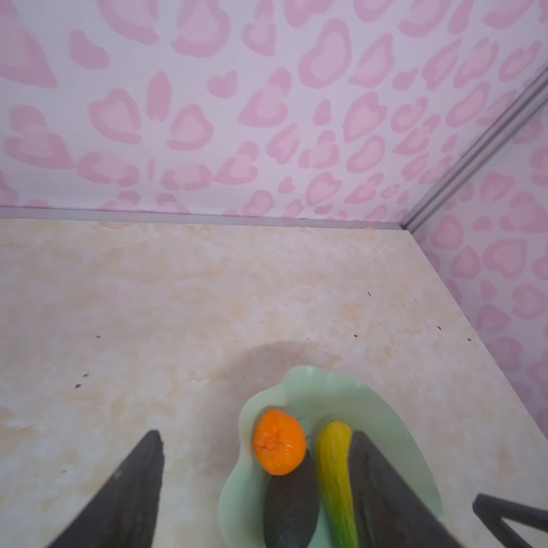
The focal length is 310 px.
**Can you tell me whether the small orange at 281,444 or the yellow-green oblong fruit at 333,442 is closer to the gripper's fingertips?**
small orange

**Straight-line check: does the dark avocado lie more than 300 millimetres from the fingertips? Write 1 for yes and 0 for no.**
0

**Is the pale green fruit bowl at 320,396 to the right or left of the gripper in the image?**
right

